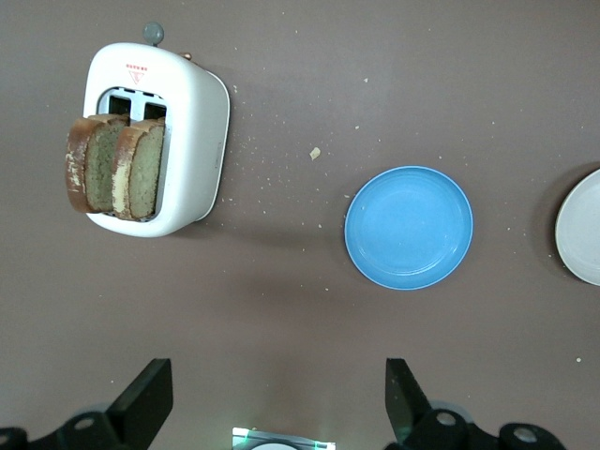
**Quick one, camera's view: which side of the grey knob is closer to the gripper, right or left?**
right

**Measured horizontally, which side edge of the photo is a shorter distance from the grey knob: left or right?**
left

